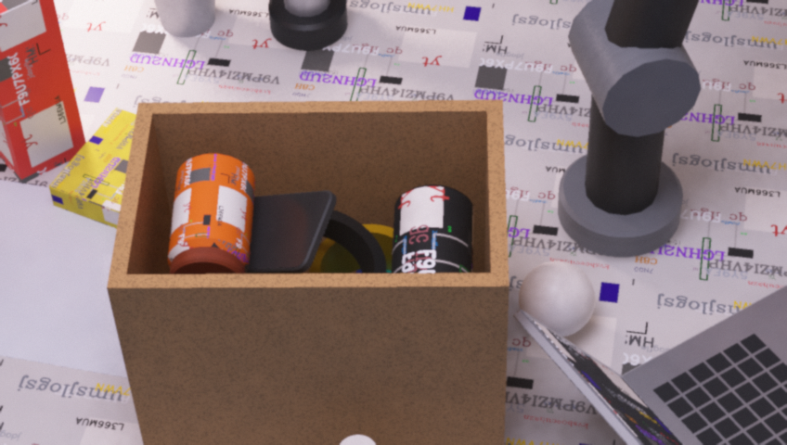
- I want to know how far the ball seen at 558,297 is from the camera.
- Roughly 1.49 metres
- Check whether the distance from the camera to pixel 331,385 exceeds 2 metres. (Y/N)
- N
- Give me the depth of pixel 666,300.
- Roughly 1.56 metres
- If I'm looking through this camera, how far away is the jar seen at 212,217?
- Roughly 1.36 metres
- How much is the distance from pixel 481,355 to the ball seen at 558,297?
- Roughly 0.16 metres
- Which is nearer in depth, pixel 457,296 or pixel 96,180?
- Pixel 457,296
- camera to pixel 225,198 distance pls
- Roughly 1.38 metres
